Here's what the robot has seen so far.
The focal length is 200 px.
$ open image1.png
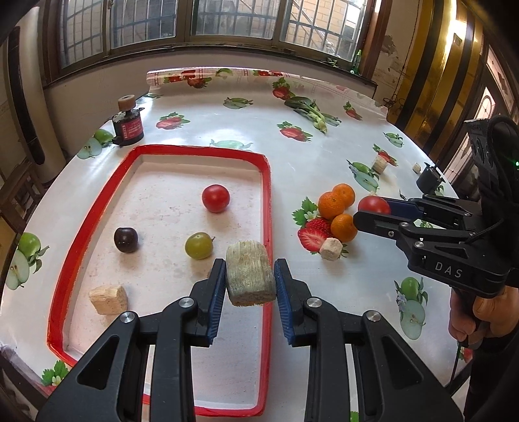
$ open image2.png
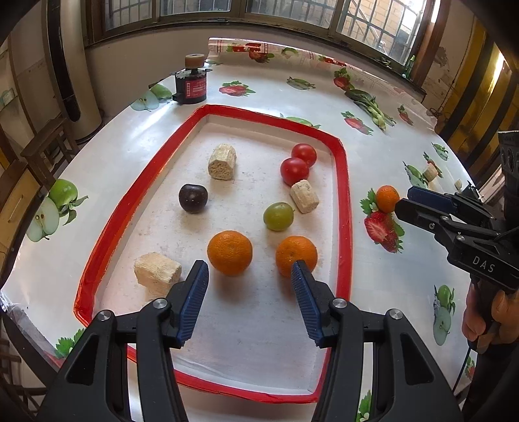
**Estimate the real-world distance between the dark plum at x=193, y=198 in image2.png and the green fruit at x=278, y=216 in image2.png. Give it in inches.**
approx. 3.0 inches

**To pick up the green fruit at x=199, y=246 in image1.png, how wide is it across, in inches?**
approx. 1.1 inches

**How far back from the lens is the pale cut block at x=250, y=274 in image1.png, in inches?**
approx. 4.1 inches

